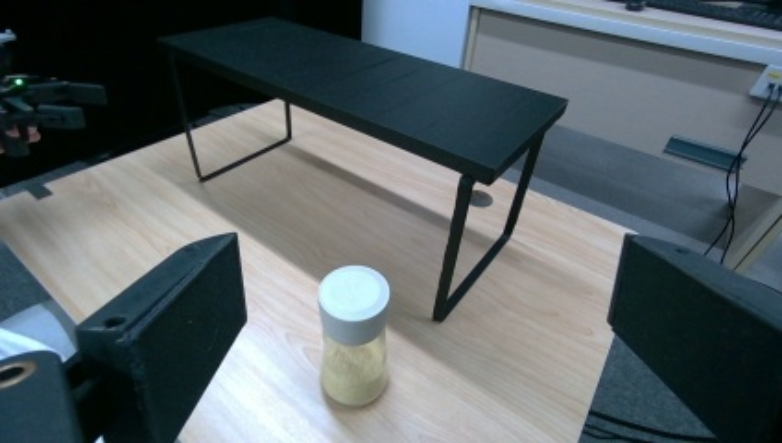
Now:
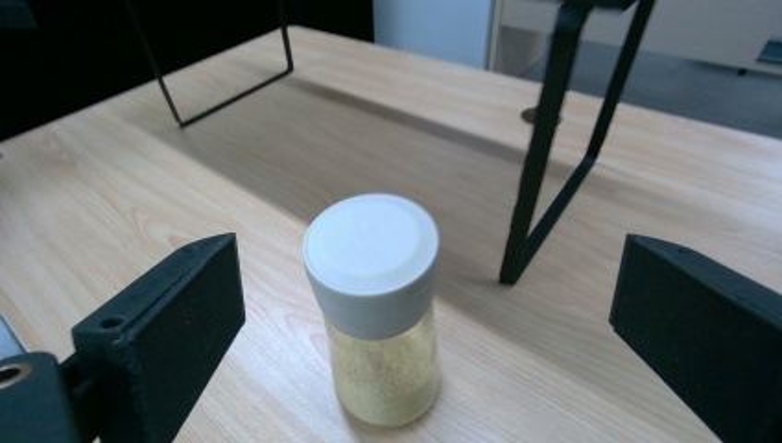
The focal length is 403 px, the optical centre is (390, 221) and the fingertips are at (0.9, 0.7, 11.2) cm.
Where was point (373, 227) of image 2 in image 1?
[354, 285]
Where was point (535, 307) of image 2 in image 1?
[454, 337]
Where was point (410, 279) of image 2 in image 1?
[372, 314]
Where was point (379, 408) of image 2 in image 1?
[347, 392]
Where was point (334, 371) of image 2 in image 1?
[321, 369]
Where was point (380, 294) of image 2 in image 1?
[356, 321]
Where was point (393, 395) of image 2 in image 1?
[357, 383]
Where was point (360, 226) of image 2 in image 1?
[348, 284]
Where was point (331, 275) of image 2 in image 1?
[331, 307]
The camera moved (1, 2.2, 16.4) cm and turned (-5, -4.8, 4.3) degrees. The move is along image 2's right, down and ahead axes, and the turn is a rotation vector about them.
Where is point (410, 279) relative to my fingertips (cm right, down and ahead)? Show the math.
Same point in image 1: (372, 314)
Lens distortion: small
Without the rotation = (372, 314) rotated by (5, 4.8, -4.3) degrees = (411, 277)
Parallax in y = 277 - 279 = -2 px, too small to triangulate
Depth by eye ≈ 18.4 cm
Right of the camera = (x - centre x) · depth / focal length = (410 - 390) · 18.4 / 403 = 0.9 cm
Down from the camera = (y - centre y) · depth / focal length = (279 - 221) · 18.4 / 403 = 2.6 cm
Offset = (right, down, depth) - fingertips = (0.9, 2.6, 18.4) - (0.9, 0.7, 11.2) = (0.0, 1.9, 7.2) cm
Between the fingers? no
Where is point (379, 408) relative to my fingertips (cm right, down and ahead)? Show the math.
Same point in image 1: (347, 392)
Lens distortion: small
Without the rotation = (347, 392) rotated by (5, 4.8, -4.3) degrees = (393, 353)
Parallax in y = 353 - 408 = -55 px
Pixels from centre = 353 - 221 = 132 px
Depth = (focal length · move down - pixels from centre · move ahead) / parallax = (403 · 2.2 - 132 · 16.4) / (-55) = (886.6 - 2164.8) / (-55) = -1278.2 / (-55) = 23.2 cm
Right of the camera = (x - centre x) · depth / focal length = (379 - 390) · 23.2 / 403 = -0.6 cm
Down from the camera = (y - centre y) · depth / focal length = (408 - 221) · 23.2 / 403 = 10.8 cm
Offset = (right, down, depth) - fingertips = (-0.6, 10.8, 23.2) - (0.9, 0.7, 11.2) = (-1.5, 10.1, 12.0) cm
Between the fingers? no
